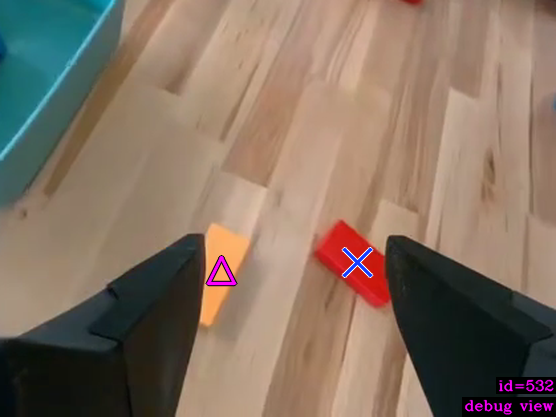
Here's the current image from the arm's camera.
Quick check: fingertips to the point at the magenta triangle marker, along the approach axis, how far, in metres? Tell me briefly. Approximately 0.143 m.
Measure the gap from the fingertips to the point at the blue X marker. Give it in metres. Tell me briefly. I'd put it at 0.202 m.
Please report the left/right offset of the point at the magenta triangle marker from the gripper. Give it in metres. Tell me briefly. Roughly 0.038 m to the left for the point at the magenta triangle marker.
